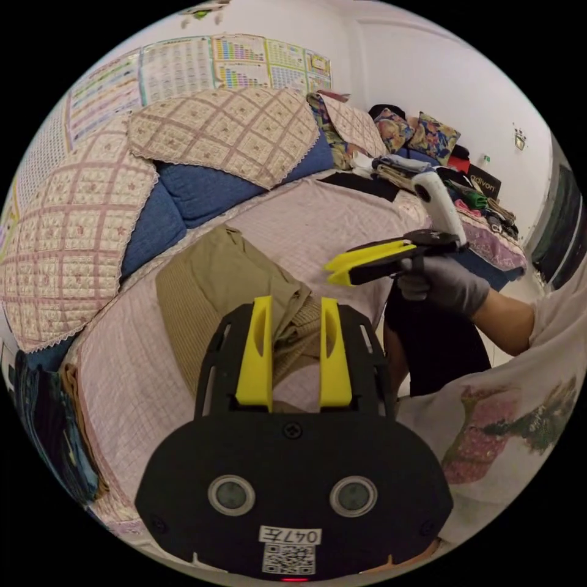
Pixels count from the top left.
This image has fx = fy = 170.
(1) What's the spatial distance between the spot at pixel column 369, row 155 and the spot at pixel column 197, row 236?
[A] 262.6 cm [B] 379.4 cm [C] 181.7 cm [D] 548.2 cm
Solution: A
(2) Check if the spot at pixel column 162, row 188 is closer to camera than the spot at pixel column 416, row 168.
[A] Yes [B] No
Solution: A
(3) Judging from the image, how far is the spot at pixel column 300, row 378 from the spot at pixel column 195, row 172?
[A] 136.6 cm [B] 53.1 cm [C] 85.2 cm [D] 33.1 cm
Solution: A
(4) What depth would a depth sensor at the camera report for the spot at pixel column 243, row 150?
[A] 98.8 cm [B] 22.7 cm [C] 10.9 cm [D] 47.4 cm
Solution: A
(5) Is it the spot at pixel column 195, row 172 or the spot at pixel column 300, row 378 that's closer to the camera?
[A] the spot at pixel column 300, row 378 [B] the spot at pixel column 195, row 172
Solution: A
